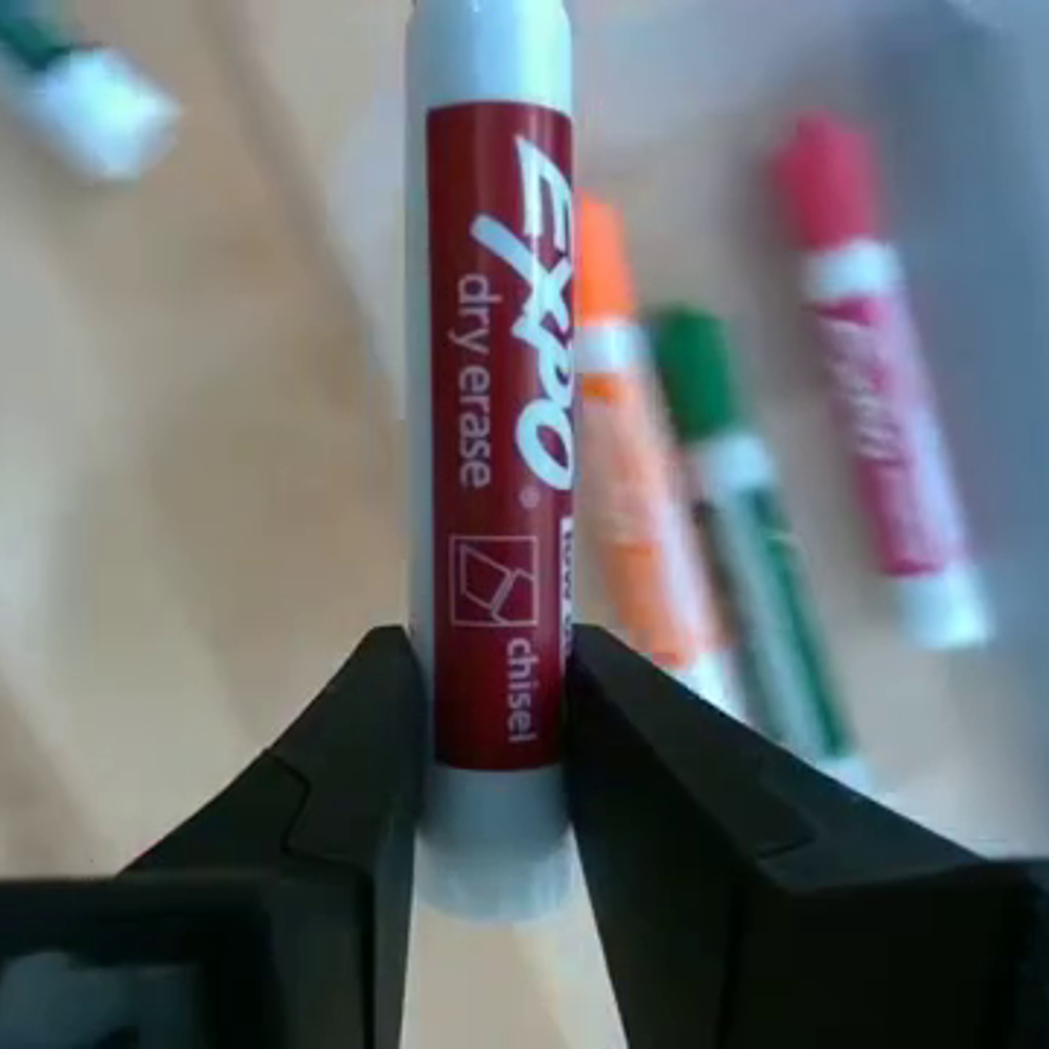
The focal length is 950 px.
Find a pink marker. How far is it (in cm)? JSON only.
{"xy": [823, 164], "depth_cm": 20.3}
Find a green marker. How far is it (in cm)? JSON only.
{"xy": [727, 453], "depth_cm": 20.7}
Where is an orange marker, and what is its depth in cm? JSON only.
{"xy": [636, 499], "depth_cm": 20.3}
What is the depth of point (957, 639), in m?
0.215
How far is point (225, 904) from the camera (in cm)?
3.5
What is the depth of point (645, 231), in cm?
20.9
